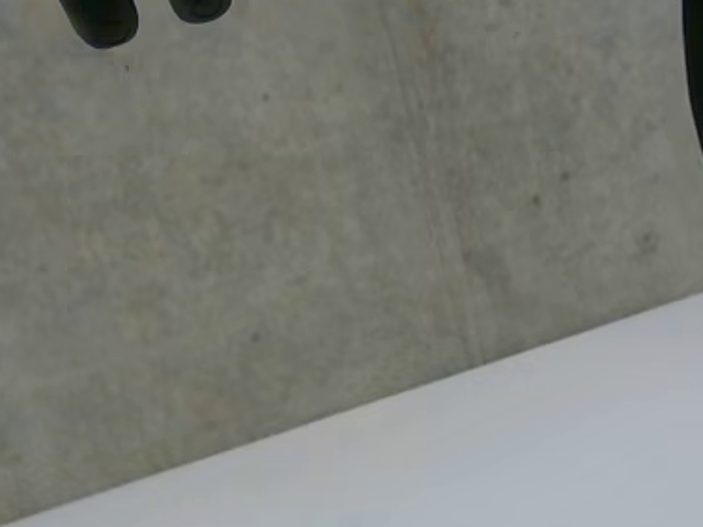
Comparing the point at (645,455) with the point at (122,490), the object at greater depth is the point at (122,490).
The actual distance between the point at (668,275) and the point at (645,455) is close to 32.2 cm.
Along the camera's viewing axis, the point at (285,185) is 70.4 cm out.
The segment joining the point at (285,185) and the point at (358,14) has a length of 17.5 cm.
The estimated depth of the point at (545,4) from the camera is 70.4 cm.
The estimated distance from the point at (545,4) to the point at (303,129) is 26.8 cm.
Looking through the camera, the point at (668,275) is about 77.3 cm away.
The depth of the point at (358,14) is 68.4 cm.
